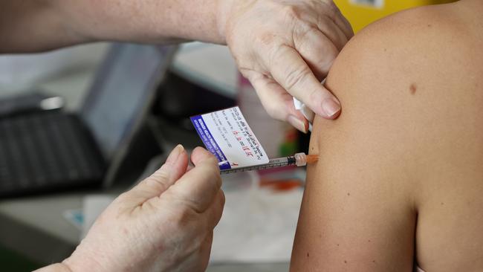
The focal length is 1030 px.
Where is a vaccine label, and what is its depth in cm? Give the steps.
Pixel: (229, 138)
Opposite edges: (196, 115), (263, 163)
Size in the image = sqrt((263 - 196)^2 + (163 - 115)^2) = 82 px
True size: about 6.8 cm
Depth = focal length * true size / size in the image = 1030 * 6.8 / 82 = 85.4 cm
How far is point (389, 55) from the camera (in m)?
0.796
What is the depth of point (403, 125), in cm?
78.9
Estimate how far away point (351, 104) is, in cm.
81.2
